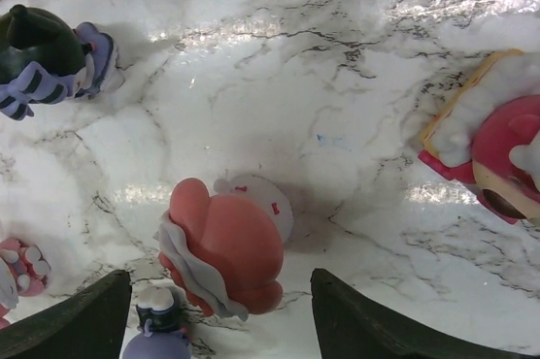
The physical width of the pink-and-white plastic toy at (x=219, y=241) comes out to 4.5 centimetres.
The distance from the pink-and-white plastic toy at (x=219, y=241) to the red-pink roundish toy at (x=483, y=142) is 8.3 centimetres.
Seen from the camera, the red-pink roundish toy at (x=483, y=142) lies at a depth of 10.7 centimetres.
